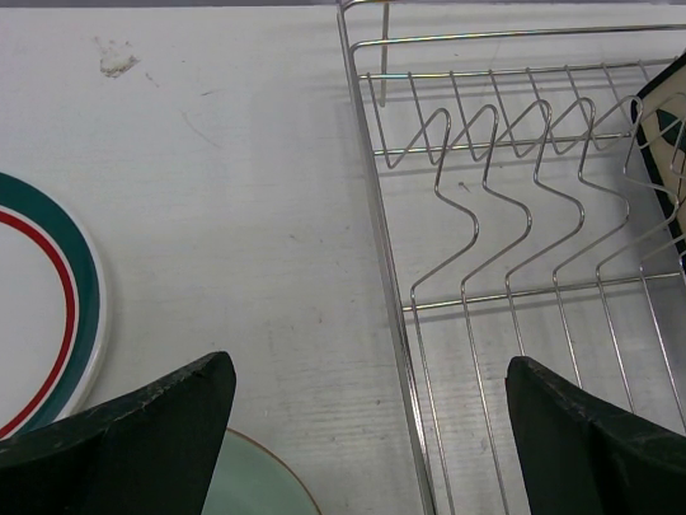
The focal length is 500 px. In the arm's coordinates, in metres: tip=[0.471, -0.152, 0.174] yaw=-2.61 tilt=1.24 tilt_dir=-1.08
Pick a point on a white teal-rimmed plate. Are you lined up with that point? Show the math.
White teal-rimmed plate: pixel (48, 299)
Where the gripper would land if lowered straight down: (345, 429)
Error right in the picture ≈ -0.178 m
Error up in the picture ≈ 0.069 m
Picture right, in the arm's axes = (cos(yaw), sin(yaw)) = (cos(-2.61), sin(-2.61)) = (-0.862, -0.507)
Picture up, in the arm's axes = (-sin(yaw), cos(yaw)) = (0.507, -0.862)
Move = error right × picture right + error up × picture up = -0.178 × (-0.862, -0.507) + 0.069 × (0.507, -0.862) = (0.188, 0.031) m
New position = tip + move = (0.471, -0.152) + (0.188, 0.031) = (0.659, -0.121) m
Length of the move = √(0.188² + 0.031²) = 0.191 m
Lined up (within 0.02 m)? 0.191 ≥ 0.02, so no
